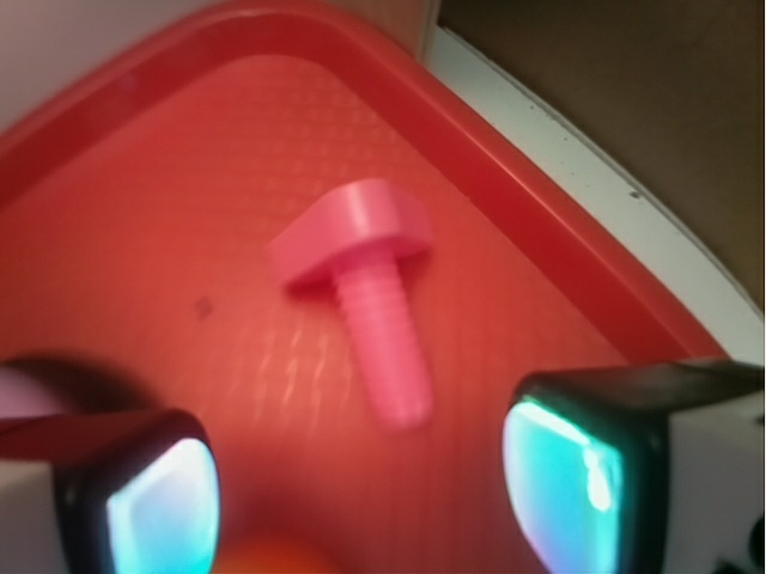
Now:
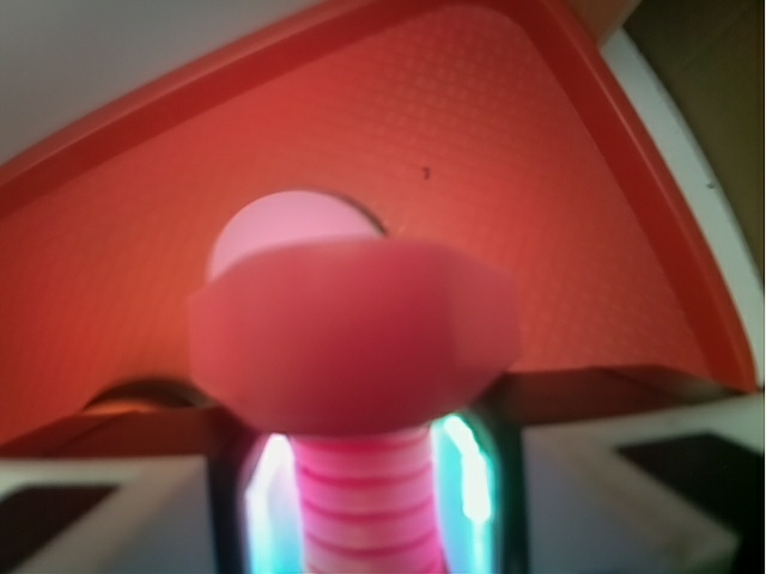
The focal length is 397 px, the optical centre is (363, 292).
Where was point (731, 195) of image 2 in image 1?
[671, 199]
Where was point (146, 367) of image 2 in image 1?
out of view
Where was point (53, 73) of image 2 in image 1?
out of view
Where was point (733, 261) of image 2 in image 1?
[707, 289]
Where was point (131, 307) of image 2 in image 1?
out of view
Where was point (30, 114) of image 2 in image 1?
out of view
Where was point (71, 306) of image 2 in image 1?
out of view
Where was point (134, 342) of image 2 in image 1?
out of view
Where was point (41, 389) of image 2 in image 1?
out of view
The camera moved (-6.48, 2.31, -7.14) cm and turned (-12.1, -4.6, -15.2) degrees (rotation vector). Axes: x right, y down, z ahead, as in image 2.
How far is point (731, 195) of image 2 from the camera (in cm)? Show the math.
Same point in image 1: (671, 199)
Lens distortion: too large to triangulate
Depth by eye: about 19.5 cm
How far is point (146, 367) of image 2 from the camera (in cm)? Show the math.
Same point in image 1: out of view, so can't triangulate
Depth by eye: about 19.0 cm
